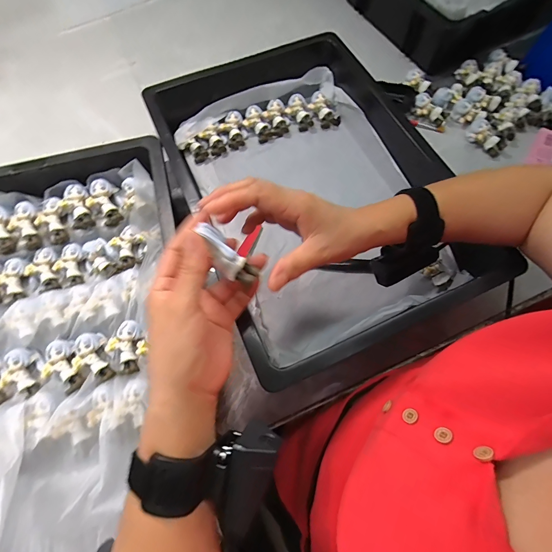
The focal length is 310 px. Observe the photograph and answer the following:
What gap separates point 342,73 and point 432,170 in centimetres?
21.5

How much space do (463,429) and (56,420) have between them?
1.247 ft

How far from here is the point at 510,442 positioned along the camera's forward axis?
0.624 feet

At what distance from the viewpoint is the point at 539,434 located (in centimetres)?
18.3

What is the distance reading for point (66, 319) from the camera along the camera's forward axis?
1.220ft

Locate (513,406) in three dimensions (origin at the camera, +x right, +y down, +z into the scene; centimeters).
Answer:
(15.6, 8.6, 20.1)

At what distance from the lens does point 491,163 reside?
47.0 centimetres

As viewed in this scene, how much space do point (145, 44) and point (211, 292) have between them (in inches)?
23.90

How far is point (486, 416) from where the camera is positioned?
0.682 feet

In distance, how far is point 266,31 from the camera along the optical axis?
59.4 cm

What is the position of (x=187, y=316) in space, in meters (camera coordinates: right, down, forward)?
(-0.058, 0.027, 0.201)

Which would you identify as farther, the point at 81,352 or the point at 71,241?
the point at 71,241

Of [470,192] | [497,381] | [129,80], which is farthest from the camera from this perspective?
[129,80]

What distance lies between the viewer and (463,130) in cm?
48.0

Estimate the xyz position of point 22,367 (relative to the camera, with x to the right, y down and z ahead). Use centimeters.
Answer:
(-29.1, 10.5, 35.1)

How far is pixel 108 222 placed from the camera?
413 millimetres

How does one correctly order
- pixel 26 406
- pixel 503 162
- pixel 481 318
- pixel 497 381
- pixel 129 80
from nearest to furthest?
1. pixel 497 381
2. pixel 26 406
3. pixel 481 318
4. pixel 503 162
5. pixel 129 80

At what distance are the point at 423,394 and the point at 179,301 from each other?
203mm

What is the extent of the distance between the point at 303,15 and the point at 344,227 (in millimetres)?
537

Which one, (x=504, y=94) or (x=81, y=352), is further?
(x=504, y=94)

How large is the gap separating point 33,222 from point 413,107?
22.93 inches

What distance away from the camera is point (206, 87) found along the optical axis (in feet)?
1.640
